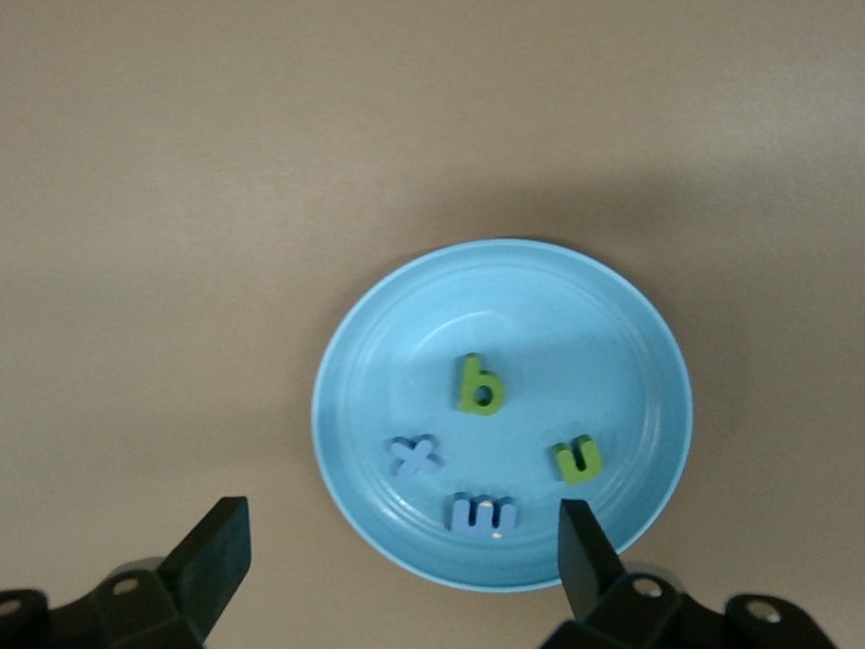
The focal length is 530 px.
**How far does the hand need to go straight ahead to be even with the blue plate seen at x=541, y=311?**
~12.6cm

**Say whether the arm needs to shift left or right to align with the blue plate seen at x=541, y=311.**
Right

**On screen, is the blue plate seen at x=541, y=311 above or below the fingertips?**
Above

